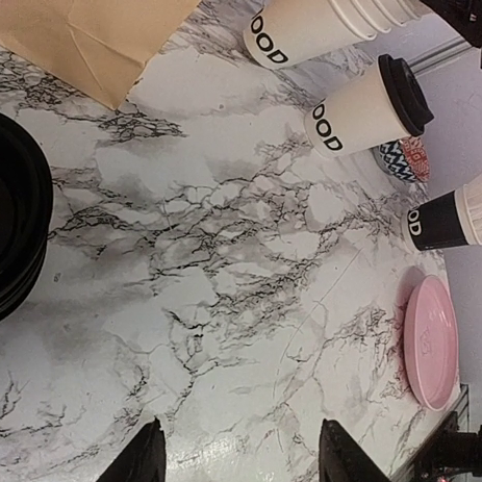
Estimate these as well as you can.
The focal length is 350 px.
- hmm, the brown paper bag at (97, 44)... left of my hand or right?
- left
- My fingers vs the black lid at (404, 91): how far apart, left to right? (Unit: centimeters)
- right 15.1 cm
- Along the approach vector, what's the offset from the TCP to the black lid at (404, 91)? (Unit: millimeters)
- 253 mm
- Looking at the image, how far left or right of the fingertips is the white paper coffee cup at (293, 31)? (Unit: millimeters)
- right 47 mm
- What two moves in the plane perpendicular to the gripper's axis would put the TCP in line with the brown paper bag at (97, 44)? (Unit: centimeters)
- left 8.1 cm, up 12.8 cm
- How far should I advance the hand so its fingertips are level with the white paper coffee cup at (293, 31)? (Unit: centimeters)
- 26.8 cm
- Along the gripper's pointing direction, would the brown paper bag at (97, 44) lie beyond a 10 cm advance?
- yes
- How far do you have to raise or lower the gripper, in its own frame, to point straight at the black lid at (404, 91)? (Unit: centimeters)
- up 11.1 cm
